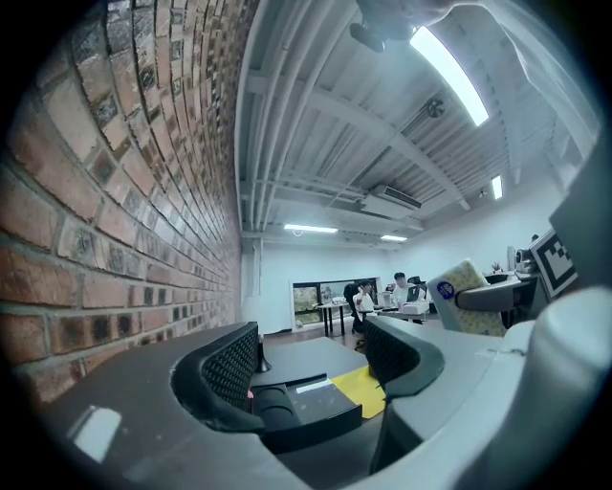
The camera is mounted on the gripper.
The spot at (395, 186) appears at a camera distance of 97 in.
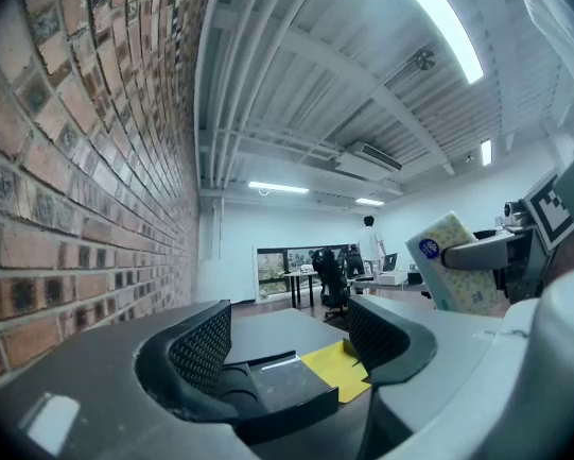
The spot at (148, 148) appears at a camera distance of 18 in.
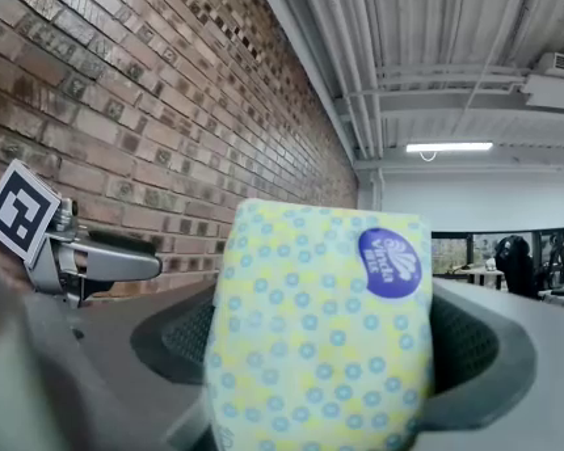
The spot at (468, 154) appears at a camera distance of 83 in.
